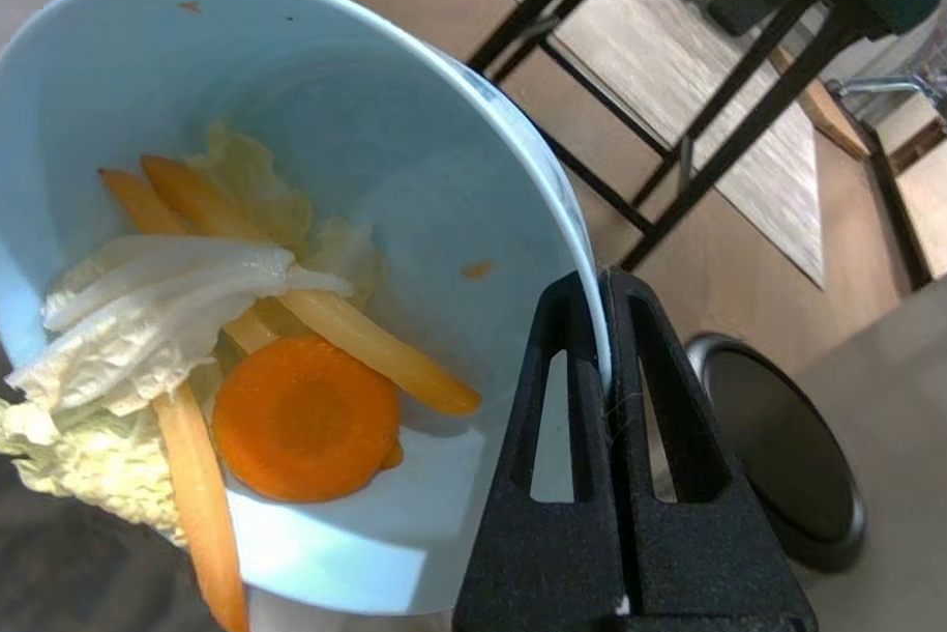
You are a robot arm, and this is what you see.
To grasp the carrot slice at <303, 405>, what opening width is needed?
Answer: Roughly 4.0cm.
